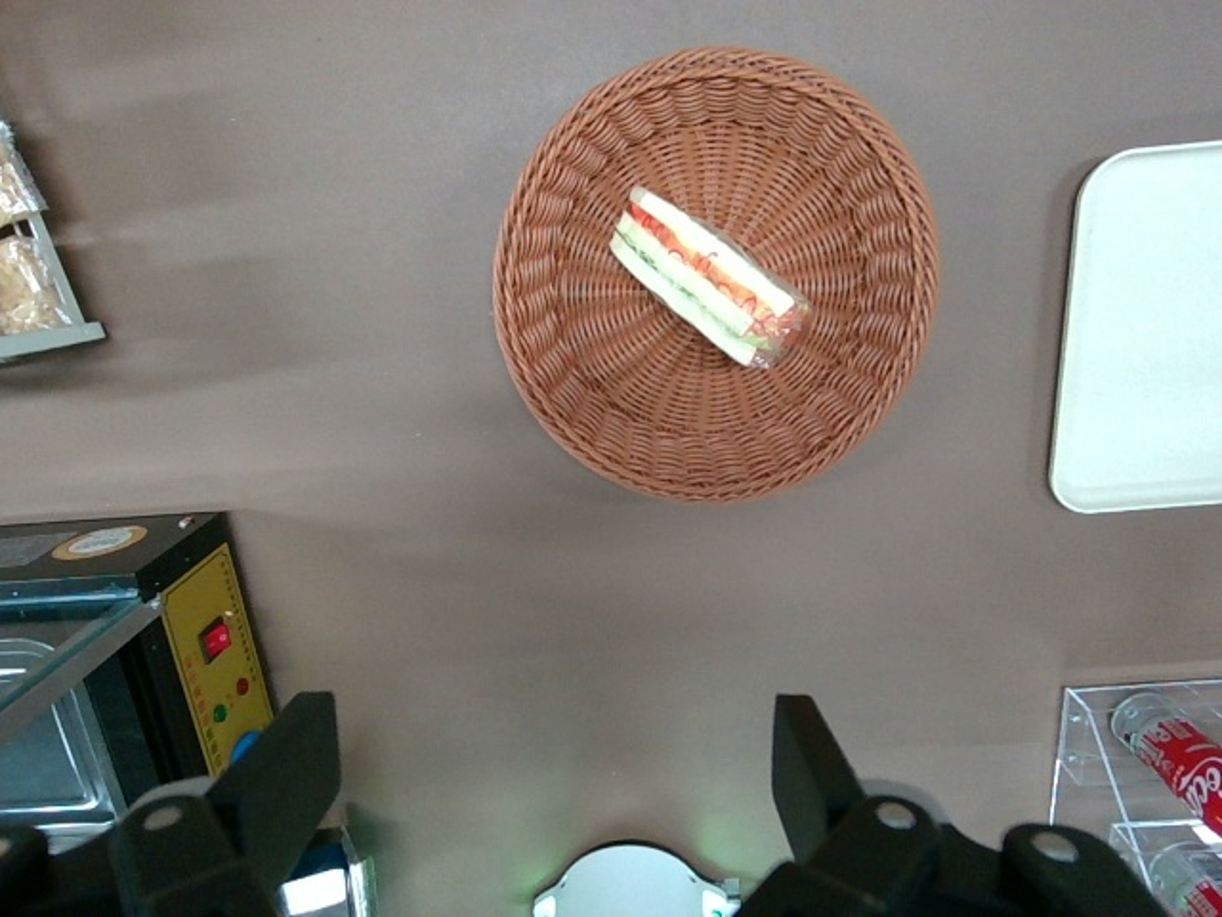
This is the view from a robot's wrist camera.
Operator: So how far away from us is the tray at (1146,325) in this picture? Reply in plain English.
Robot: I'd estimate 54.2 centimeters.
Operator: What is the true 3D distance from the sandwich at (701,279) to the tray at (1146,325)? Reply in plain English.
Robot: I get 35.1 centimeters.
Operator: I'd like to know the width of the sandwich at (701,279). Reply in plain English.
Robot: roughly 5.2 centimeters
